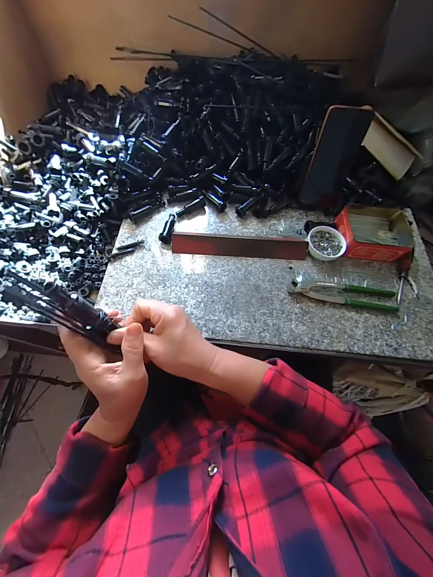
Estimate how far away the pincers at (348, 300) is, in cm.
40.1
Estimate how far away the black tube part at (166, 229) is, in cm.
42.9
